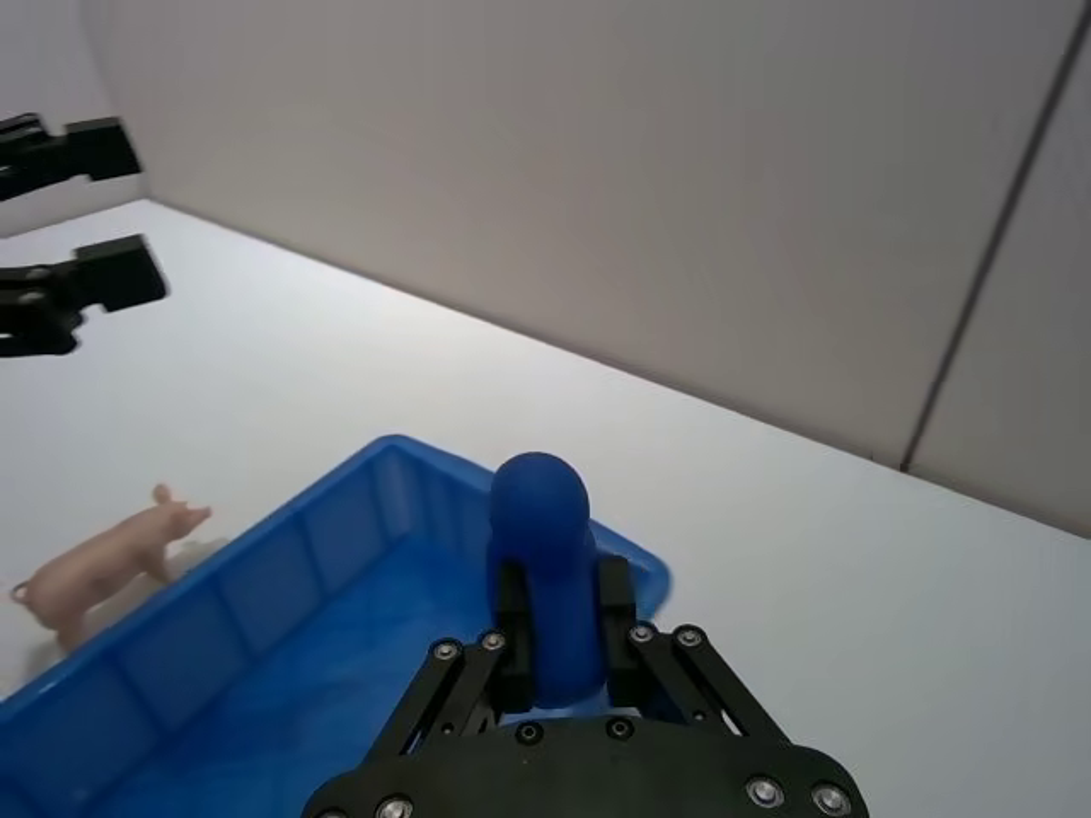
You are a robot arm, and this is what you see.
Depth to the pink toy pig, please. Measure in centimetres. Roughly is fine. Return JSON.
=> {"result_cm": 32}
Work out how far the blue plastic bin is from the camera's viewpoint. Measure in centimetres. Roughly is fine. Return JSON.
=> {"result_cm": 33}
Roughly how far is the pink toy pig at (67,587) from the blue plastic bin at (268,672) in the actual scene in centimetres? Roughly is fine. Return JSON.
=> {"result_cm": 11}
